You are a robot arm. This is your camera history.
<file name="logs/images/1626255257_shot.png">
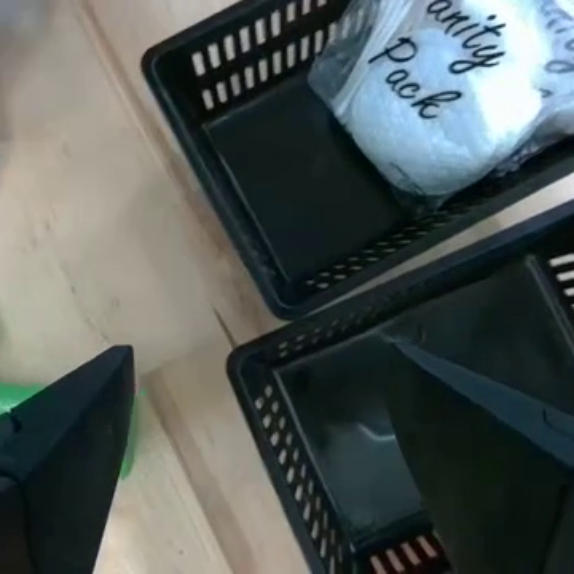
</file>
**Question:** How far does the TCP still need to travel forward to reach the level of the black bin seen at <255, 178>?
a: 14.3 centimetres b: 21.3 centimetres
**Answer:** a

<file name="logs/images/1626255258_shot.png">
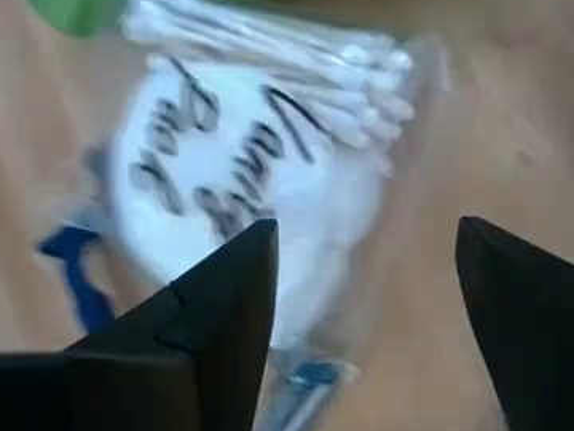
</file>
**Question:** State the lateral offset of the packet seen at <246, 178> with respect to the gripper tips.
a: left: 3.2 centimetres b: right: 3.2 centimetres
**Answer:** a

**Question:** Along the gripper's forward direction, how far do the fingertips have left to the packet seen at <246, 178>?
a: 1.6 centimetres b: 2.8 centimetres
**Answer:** b

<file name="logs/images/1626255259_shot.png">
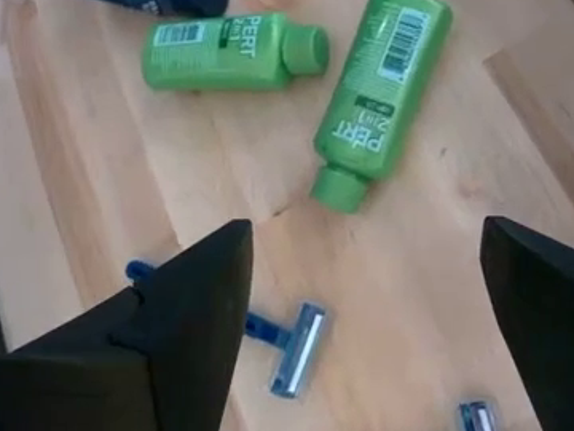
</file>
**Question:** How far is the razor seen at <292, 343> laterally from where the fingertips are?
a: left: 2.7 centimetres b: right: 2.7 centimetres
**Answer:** a

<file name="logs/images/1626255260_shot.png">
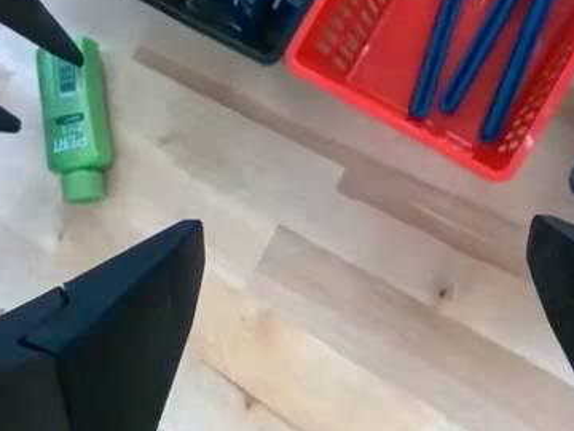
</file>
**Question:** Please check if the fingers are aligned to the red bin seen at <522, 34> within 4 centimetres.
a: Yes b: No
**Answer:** b

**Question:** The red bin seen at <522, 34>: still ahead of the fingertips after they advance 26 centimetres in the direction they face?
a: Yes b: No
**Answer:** b

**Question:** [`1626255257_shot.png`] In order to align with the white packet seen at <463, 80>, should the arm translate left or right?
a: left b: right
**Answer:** b

